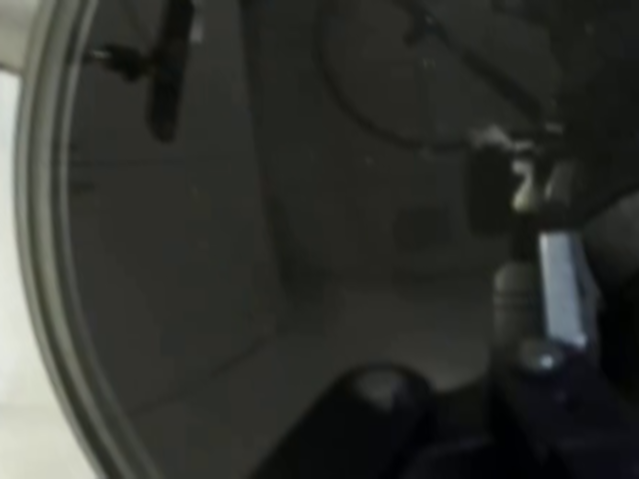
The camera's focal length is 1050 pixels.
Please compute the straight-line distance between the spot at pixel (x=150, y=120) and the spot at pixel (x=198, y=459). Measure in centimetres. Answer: The distance is about 7.4 cm.
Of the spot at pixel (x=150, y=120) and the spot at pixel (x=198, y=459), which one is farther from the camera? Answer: I'd go with the spot at pixel (x=198, y=459).
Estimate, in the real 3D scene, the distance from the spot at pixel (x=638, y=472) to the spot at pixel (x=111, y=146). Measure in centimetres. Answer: That's roughly 13.1 cm.
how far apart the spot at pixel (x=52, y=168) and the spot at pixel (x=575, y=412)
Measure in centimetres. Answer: Roughly 12.6 cm.
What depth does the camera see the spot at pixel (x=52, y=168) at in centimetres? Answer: About 20.7 cm.
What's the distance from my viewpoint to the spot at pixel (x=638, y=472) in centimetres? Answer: Around 9.4 cm.
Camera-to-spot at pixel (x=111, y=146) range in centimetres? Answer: The spot at pixel (x=111, y=146) sits about 20.0 cm away.
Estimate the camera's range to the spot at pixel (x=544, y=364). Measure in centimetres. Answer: The spot at pixel (x=544, y=364) sits about 12.2 cm away.
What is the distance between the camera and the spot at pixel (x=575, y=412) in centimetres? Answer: Its depth is about 11.1 cm.
